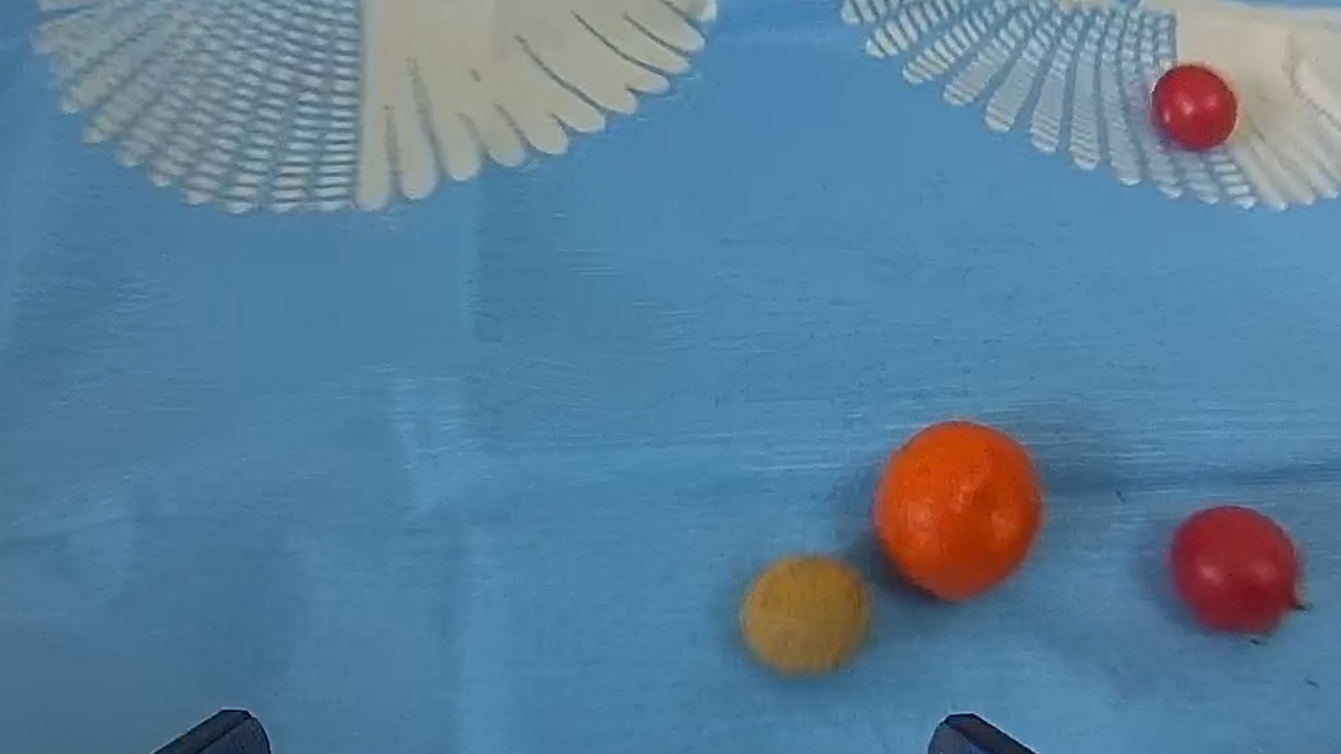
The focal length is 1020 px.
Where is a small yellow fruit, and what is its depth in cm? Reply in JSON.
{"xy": [804, 615], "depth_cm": 20.3}
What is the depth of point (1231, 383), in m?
0.24
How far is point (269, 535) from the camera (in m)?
0.23
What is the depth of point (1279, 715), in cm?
19.7
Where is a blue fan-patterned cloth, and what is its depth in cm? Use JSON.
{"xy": [350, 332], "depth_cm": 26.0}
